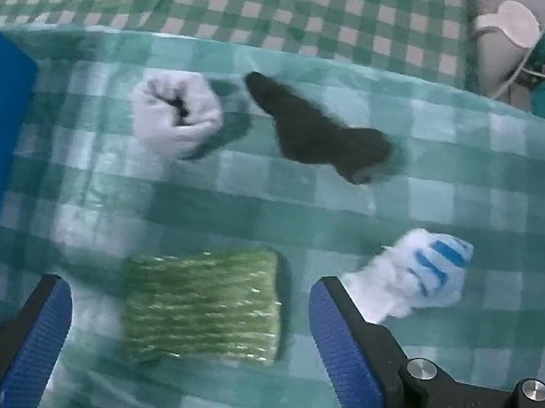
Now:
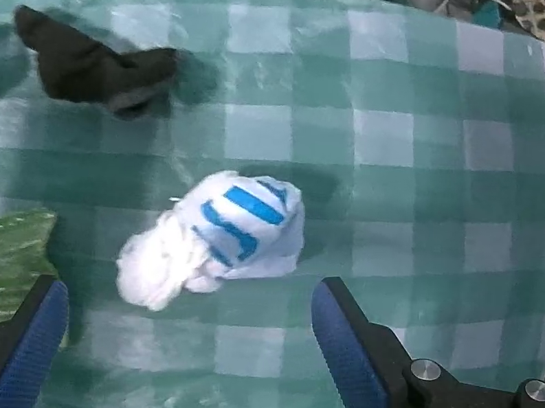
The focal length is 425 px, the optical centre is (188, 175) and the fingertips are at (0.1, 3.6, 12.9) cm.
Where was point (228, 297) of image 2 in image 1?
[403, 322]
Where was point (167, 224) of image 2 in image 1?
[382, 265]
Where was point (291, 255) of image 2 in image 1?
[455, 291]
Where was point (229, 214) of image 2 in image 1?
[435, 260]
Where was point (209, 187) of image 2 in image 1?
[413, 239]
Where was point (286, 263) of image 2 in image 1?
[452, 297]
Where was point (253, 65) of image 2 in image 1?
[429, 150]
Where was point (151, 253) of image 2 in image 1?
[374, 287]
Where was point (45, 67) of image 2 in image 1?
[284, 131]
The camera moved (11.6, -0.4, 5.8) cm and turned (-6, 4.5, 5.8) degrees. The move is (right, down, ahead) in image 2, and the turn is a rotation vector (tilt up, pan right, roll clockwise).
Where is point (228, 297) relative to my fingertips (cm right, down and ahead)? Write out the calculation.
Match in image 1: (403, 322)
Lens distortion: too large to triangulate
Depth ≈ 22.0 cm
Right of the camera ≈ 2.1 cm
Down from the camera ≈ 6.6 cm
From the fingertips = (right, down, depth) − fingertips = (2.1, 6.6, 22.0) − (0.1, 3.6, 12.9) = (2.0, 3.0, 9.1) cm
Would the fingertips close on that exact spot? no
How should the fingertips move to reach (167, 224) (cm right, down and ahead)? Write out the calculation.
Match in image 1: (382, 265)
Lens distortion: too large to triangulate
Depth ≈ 19.5 cm
Right of the camera = (x − centre x) × depth / focal length = (167 − 188) × 19.5 / 425 = -1.0 cm
Down from the camera = (y − centre y) × depth / focal length = (224 − 175) × 19.5 / 425 = 2.2 cm
From the fingertips = (right, down, depth) − fingertips = (-1.0, 2.2, 19.5) − (0.1, 3.6, 12.9) = (-1.1, -1.4, 6.6) cm
Would the fingertips close on that exact spot? no
